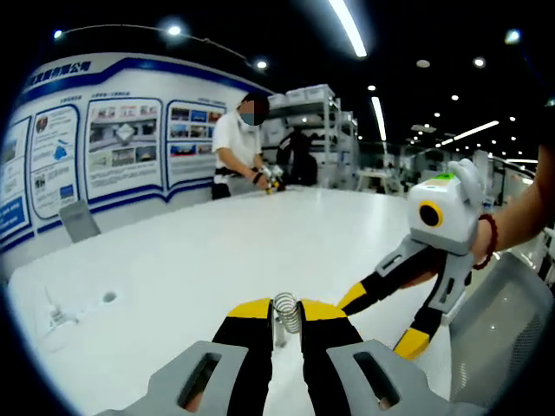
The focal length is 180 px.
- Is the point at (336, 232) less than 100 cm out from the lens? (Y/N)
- Y.
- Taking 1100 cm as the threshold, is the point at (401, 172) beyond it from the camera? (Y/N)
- N.
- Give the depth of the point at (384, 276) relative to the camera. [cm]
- Approximately 16.2 cm.
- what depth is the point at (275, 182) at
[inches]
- Approximately 55.0 in.
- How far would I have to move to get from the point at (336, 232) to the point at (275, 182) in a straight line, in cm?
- Approximately 86.9 cm.
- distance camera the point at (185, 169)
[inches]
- Approximately 79.6 in.
